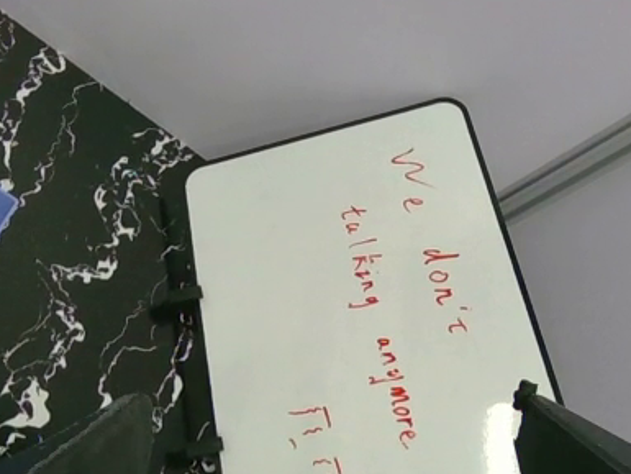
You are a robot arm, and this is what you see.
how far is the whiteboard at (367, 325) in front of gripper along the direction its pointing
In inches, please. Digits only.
11.4

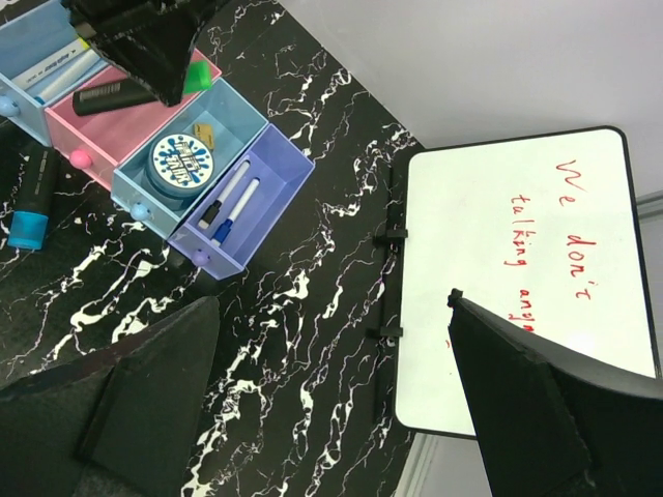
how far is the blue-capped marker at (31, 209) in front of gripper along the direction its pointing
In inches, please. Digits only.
7.8

